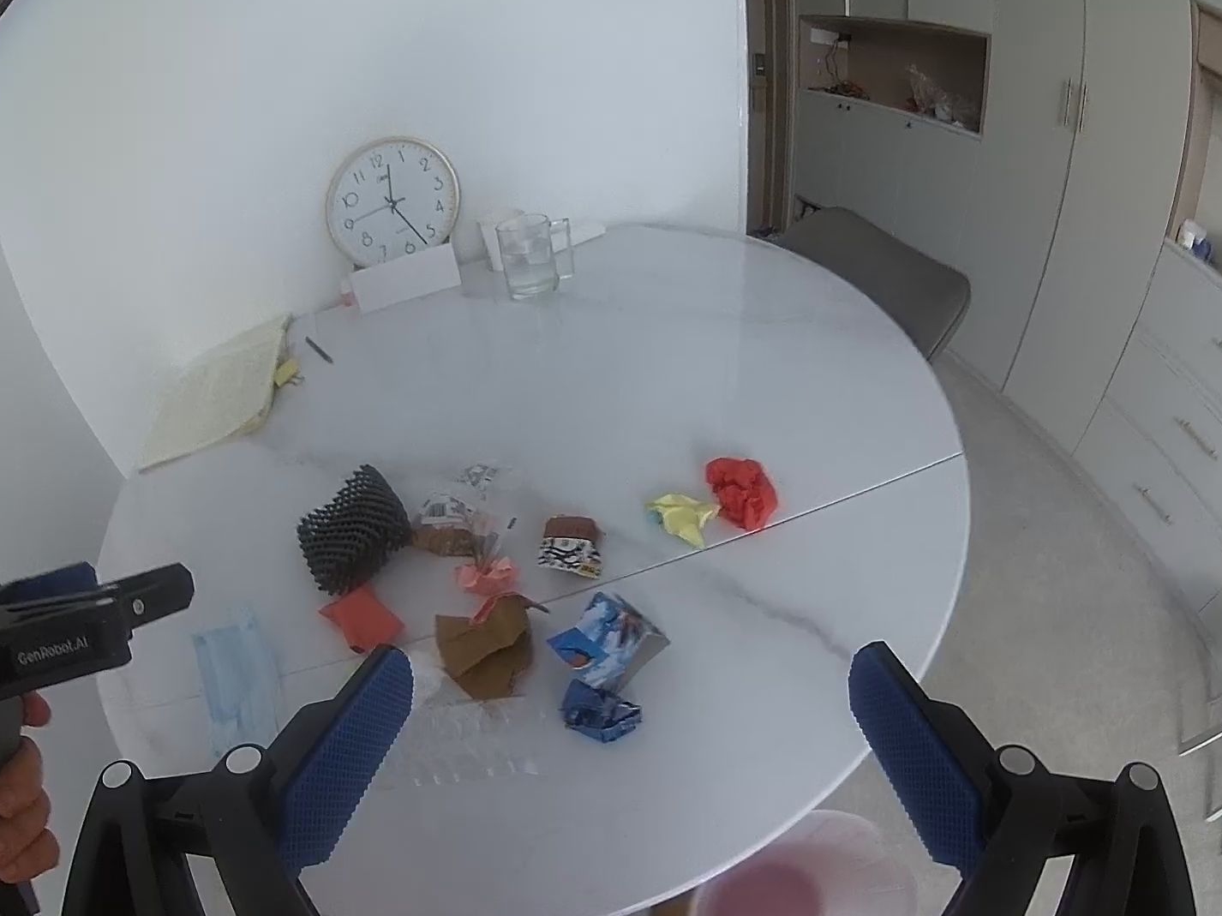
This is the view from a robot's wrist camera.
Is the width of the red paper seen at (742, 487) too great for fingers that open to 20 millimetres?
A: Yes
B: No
A
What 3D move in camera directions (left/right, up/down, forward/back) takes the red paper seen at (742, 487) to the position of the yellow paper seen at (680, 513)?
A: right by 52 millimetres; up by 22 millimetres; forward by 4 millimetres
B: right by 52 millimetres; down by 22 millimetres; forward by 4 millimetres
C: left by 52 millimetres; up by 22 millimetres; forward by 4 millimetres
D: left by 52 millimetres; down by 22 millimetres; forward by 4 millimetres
D
